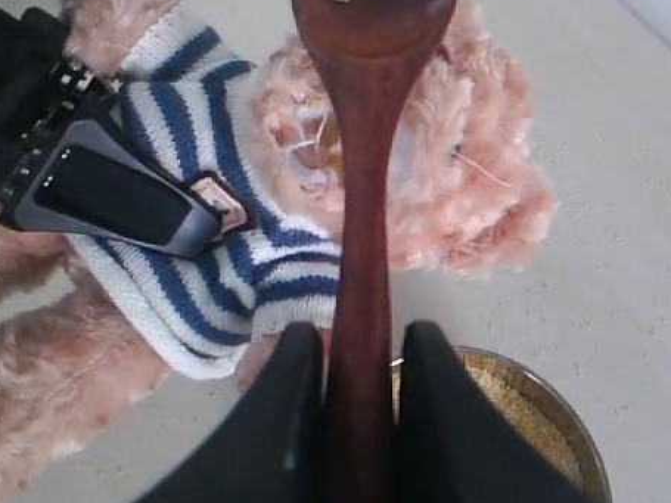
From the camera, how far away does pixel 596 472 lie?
1.147 ft

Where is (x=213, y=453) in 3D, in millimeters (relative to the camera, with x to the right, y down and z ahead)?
(-13, 22, 82)

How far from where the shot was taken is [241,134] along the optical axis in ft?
0.898

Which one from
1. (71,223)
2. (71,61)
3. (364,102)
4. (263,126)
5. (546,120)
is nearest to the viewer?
(364,102)

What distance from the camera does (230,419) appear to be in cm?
8.9

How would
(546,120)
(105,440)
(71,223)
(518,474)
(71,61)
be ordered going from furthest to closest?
(546,120) → (105,440) → (71,61) → (71,223) → (518,474)

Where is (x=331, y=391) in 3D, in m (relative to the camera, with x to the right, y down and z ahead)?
(-0.001, 0.019, 0.100)

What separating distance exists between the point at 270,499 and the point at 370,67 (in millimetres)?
75

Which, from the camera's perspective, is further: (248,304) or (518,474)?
(248,304)

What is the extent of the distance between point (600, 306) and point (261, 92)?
0.276 m

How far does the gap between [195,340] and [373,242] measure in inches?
7.55

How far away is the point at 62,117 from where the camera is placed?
27.3cm

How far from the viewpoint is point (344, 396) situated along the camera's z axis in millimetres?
99

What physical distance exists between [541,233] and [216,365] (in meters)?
0.142

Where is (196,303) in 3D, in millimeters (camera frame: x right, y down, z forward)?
(-53, 20, 286)

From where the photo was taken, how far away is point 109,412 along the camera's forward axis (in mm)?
273

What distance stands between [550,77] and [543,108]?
0.028 metres

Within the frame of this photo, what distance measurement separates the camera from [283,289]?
27.8 centimetres

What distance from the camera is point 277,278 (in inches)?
11.09

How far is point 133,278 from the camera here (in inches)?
11.01

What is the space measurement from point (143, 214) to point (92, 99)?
0.161ft

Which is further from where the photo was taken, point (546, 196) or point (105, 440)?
point (105, 440)

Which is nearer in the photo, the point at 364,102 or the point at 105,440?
the point at 364,102
